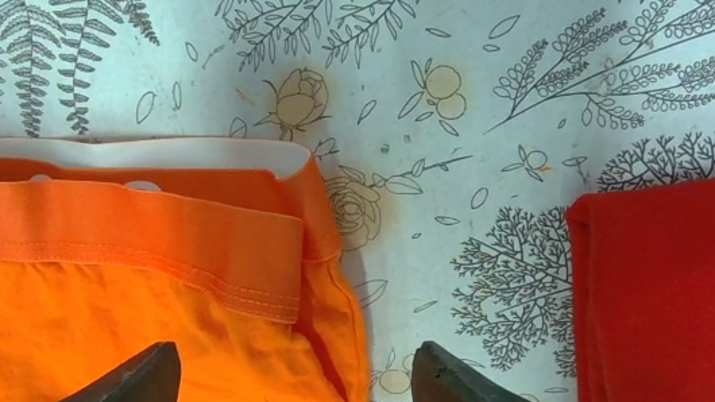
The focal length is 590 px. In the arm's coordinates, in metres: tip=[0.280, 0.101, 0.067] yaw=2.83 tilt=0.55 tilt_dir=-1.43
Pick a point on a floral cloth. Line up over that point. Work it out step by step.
Floral cloth: pixel (494, 82)
Where the gripper would land: (333, 282)
Gap right in the image ≈ 0.045 m
Gap up in the image ≈ 0.062 m
Image right, in the arm's axes = (cos(yaw), sin(yaw)) = (cos(2.83), sin(2.83)) = (-0.952, 0.307)
Image up, in the arm's axes = (-sin(yaw), cos(yaw)) = (-0.307, -0.952)
Move = gap right × image right + gap up × image up = 0.045 × (-0.952, 0.307) + 0.062 × (-0.307, -0.952) = (-0.062, -0.045) m
Target = tip + move = (0.280, 0.101) + (-0.062, -0.045) = (0.218, 0.056) m
Distance to move = √((-0.062)² + (-0.045)²) = 0.077 m
Already lined up (within 0.02 m)? 0.077 ≥ 0.02, so no
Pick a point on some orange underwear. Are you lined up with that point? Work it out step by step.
Orange underwear: pixel (89, 267)
Where the gripper would land: (333, 282)
Gap right in the image ≈ -0.086 m
Gap up in the image ≈ 0.001 m
Image right, in the arm's axes = (cos(yaw), sin(yaw)) = (cos(2.83), sin(2.83)) = (-0.952, 0.307)
Image up, in the arm's axes = (-sin(yaw), cos(yaw)) = (-0.307, -0.952)
Move = gap right × image right + gap up × image up = -0.086 × (-0.952, 0.307) + 0.001 × (-0.307, -0.952) = (0.082, -0.027) m
Target = tip + move = (0.280, 0.101) + (0.082, -0.027) = (0.362, 0.074) m
Distance to move = √(0.082² + (-0.027)²) = 0.086 m
Lined up (within 0.02 m)? 0.086 ≥ 0.02, so no
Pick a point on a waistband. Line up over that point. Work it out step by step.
Waistband: pixel (34, 200)
Where the gripper would land: (333, 282)
Gap right in the image ≈ -0.103 m
Gap up in the image ≈ 0.025 m
Image right, in the arm's axes = (cos(yaw), sin(yaw)) = (cos(2.83), sin(2.83)) = (-0.952, 0.307)
Image up, in the arm's axes = (-sin(yaw), cos(yaw)) = (-0.307, -0.952)
Move = gap right × image right + gap up × image up = -0.103 × (-0.952, 0.307) + 0.025 × (-0.307, -0.952) = (0.090, -0.055) m
Target = tip + move = (0.280, 0.101) + (0.090, -0.055) = (0.370, 0.046) m
Distance to move = √(0.090² + (-0.055)²) = 0.105 m
Already lined up (within 0.02 m)? 0.105 ≥ 0.02, so no
